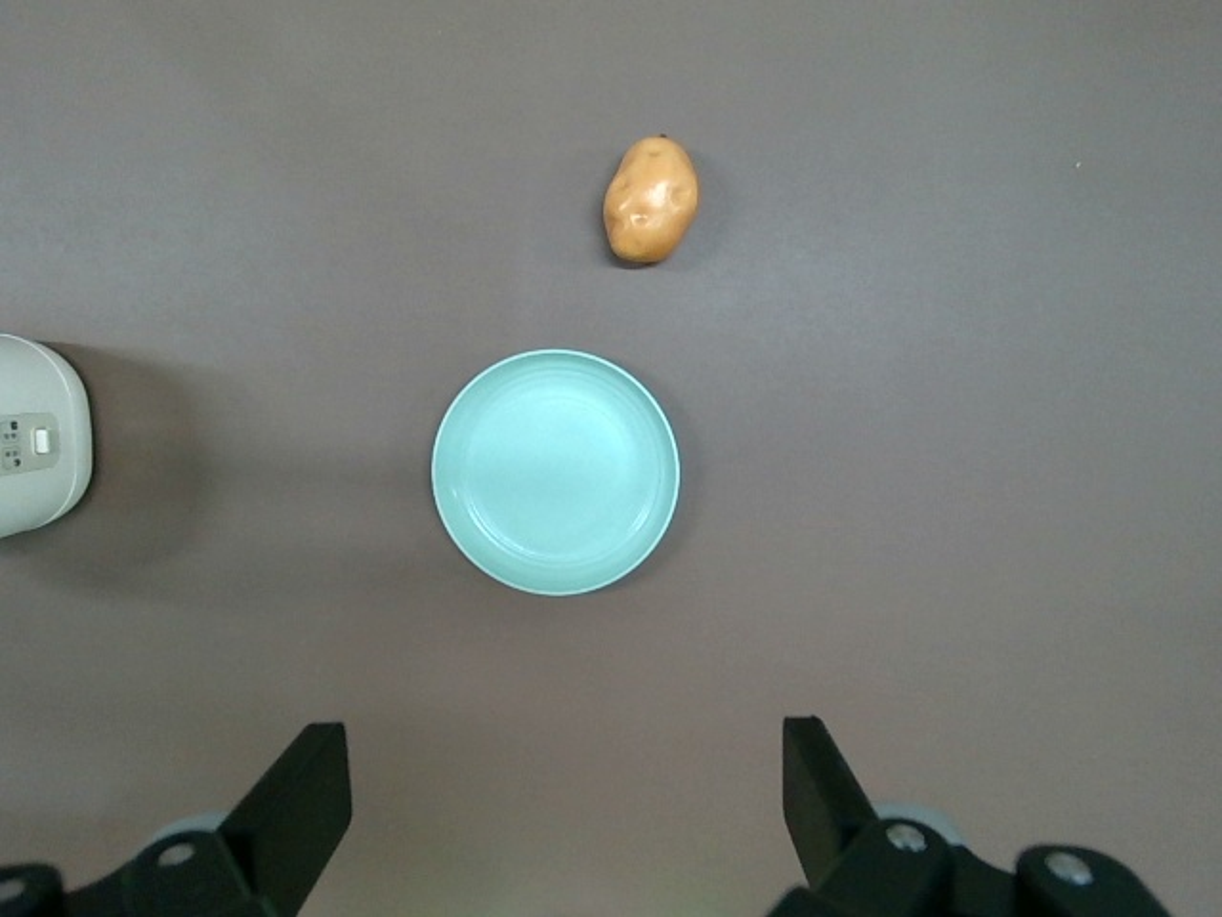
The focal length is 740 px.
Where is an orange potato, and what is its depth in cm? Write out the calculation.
Position in the image: (650, 199)
Edge pixels: (622, 260), (679, 145)
Size in pixels = √((679 − 622)² + (260 − 145)²) = 128 px
Actual size ≈ 9.1 cm
Depth = focal length × actual size / size in pixels = 740 × 9.1 / 128 = 52.6 cm
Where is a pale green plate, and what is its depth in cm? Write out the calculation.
Position in the image: (554, 474)
Edge pixels: (430, 472), (680, 472)
Size in pixels = 680 − 430 = 250 px
Actual size ≈ 19.9 cm
Depth = focal length × actual size / size in pixels = 740 × 19.9 / 250 = 58.9 cm
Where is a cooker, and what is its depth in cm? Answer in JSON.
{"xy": [39, 436], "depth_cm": 54.6}
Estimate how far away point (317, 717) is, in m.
0.639
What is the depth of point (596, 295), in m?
0.590
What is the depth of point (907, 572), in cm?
61.2
